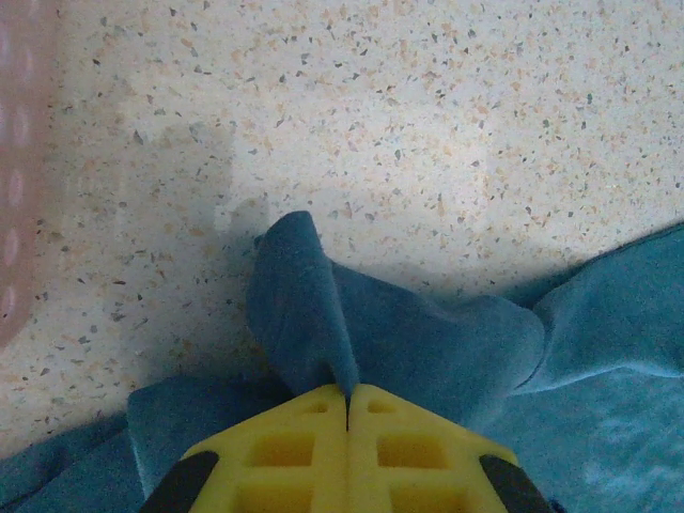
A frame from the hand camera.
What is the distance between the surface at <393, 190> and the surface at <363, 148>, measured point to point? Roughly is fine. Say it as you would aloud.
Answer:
Two centimetres
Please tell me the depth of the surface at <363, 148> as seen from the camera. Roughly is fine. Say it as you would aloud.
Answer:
Fifteen centimetres
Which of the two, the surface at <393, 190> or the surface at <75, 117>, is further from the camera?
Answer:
The surface at <393, 190>
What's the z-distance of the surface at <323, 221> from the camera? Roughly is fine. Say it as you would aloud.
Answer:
Fifteen centimetres
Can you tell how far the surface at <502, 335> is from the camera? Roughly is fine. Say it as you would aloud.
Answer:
Sixteen centimetres
